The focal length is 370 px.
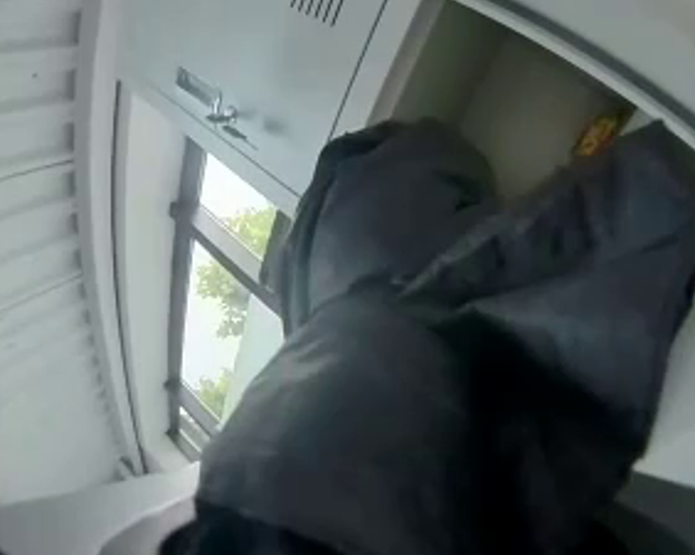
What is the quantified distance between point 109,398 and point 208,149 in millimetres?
3144

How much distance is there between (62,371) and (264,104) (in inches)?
109.31

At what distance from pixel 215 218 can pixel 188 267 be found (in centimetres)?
42.4

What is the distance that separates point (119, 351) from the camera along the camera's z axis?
7.778 ft

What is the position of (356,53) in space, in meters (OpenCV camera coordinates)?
(0.004, -0.201, 0.303)

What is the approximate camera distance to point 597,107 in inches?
19.43

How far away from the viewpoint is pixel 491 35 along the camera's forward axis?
47.2 cm

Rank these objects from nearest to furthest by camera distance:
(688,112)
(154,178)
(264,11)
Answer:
(688,112)
(264,11)
(154,178)

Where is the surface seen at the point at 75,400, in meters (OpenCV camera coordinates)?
(-2.113, 0.944, 2.522)

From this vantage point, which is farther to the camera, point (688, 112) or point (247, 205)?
point (247, 205)

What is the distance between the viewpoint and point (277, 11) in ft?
1.081

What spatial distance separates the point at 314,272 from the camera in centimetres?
13.1

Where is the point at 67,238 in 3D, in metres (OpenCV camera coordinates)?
(-1.490, -0.198, 1.764)

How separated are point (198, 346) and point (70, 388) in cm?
110.4

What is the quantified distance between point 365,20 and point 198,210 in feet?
5.638

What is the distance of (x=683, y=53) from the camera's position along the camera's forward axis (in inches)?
5.19

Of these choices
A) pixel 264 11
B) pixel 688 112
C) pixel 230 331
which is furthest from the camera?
pixel 230 331

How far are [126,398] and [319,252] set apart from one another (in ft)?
10.925

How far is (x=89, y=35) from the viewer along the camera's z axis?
1117 mm

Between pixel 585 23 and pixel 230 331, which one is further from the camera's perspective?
pixel 230 331

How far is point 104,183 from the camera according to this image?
1536mm

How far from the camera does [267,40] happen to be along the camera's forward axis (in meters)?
0.350

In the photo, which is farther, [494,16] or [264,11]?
[264,11]
